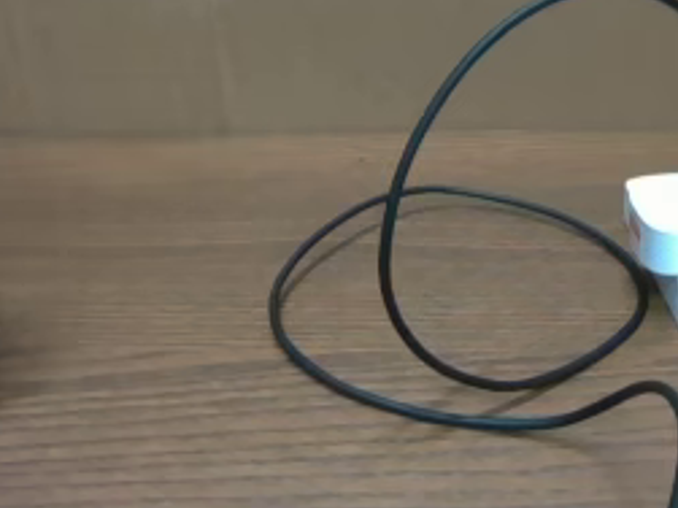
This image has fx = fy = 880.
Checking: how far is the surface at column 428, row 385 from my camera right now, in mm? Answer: 390
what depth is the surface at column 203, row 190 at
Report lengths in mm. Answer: 569
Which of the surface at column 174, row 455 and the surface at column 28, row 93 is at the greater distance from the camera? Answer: surface at column 28, row 93
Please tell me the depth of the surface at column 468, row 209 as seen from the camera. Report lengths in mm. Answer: 518
